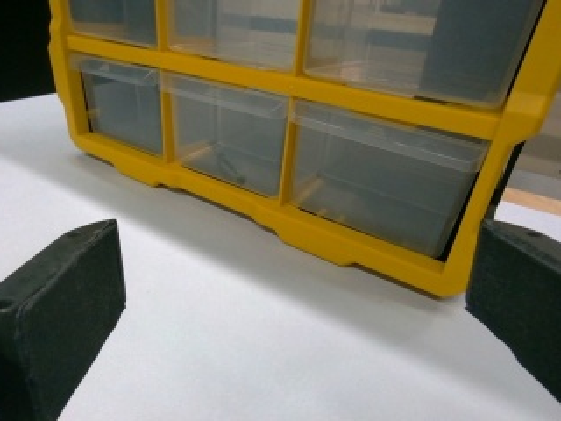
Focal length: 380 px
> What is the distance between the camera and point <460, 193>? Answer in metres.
Around 0.225 m.
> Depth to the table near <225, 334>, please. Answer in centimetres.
Maybe 20.9 cm.
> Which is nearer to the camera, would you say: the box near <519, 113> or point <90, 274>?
Pretty sure it's point <90, 274>.
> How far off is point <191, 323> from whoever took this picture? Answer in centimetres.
Looks like 21.4 cm.
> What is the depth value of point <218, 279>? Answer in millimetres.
Maybe 248 mm.
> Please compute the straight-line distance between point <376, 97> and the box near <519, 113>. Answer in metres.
0.071 m
